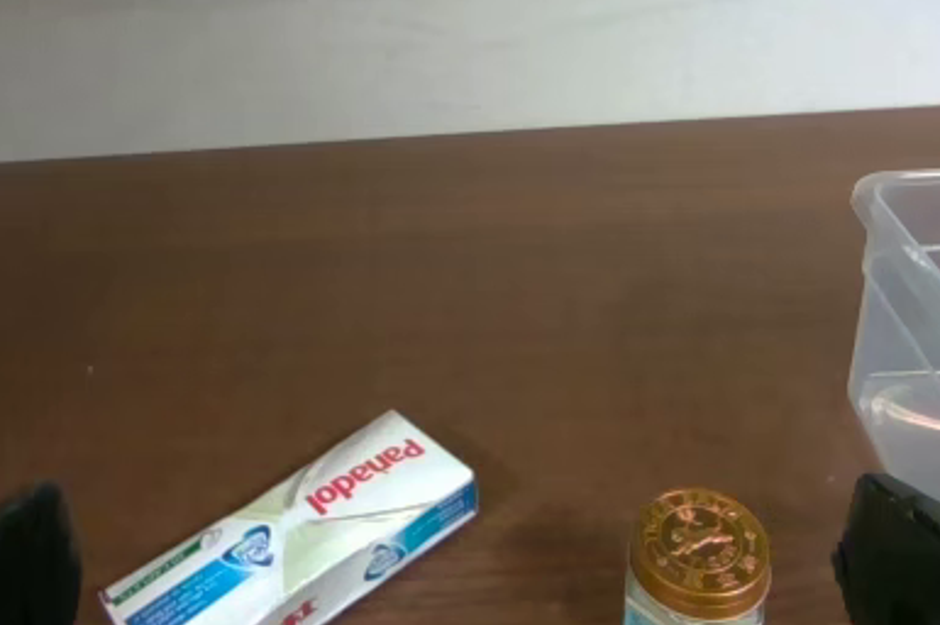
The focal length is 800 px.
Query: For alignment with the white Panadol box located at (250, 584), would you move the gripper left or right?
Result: Left
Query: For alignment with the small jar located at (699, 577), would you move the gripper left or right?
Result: Right
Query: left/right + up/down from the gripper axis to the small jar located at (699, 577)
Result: 6.5cm to the right, 10.9cm down
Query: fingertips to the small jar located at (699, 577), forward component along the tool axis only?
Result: Approx. 8.6cm
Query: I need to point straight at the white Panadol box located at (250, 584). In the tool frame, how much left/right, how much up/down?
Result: 6.8cm to the left, 13.5cm down
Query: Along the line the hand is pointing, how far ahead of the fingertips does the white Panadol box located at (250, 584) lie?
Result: Approx. 10.5cm
